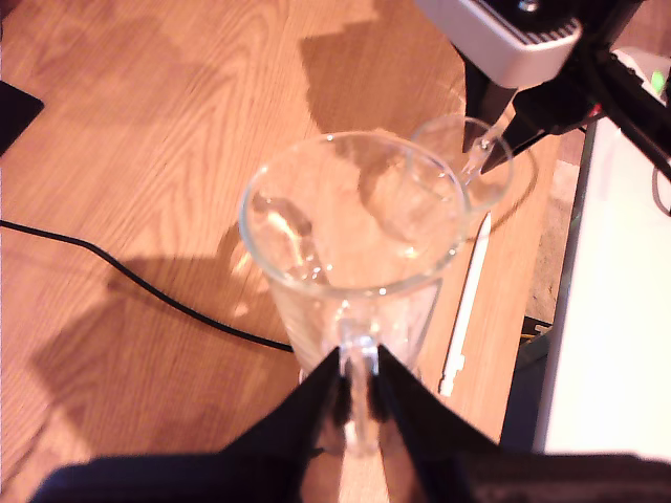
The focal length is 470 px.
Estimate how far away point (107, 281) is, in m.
0.34
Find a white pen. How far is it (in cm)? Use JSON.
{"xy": [455, 361], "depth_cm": 34.1}
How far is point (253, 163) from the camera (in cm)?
38.3
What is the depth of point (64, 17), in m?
0.41
